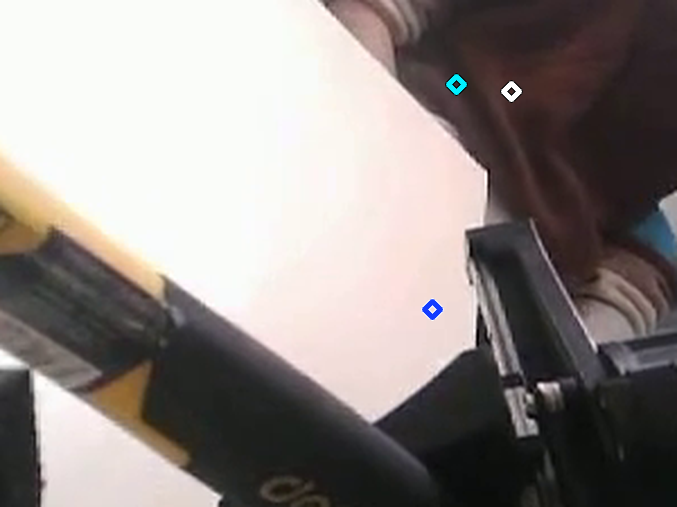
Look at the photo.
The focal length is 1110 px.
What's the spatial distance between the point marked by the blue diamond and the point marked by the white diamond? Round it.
about 46 centimeters
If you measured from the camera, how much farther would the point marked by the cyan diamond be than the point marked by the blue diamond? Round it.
about 39 centimeters
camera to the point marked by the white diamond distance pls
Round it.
about 109 centimeters
